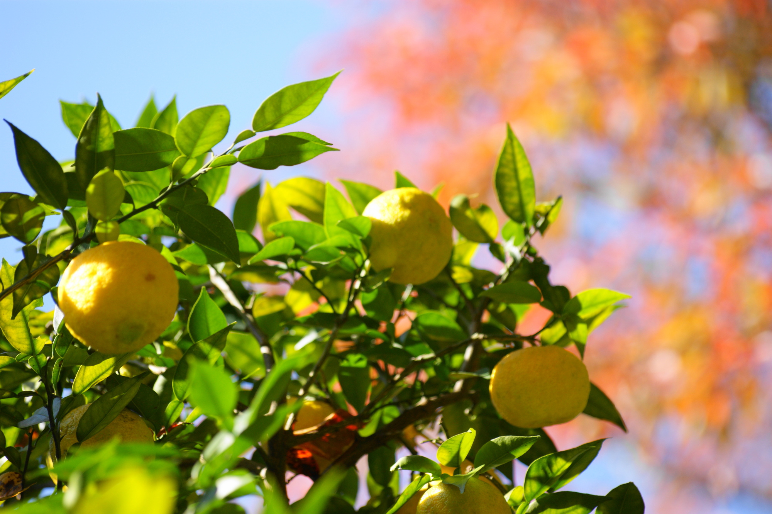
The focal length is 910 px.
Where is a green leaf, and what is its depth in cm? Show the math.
Position in the image: (515, 181)
Edges: (507, 123), (521, 222)
Apparent size = √((521 − 507)² + (222 − 123)²) = 100 px
Actual size ≈ 6.2 cm
Depth = focal length × actual size ÷ apparent size = 910 × 6.2 ÷ 100 = 56.4 cm
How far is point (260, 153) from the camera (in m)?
0.441
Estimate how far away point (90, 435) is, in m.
0.426
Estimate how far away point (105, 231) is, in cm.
42.9
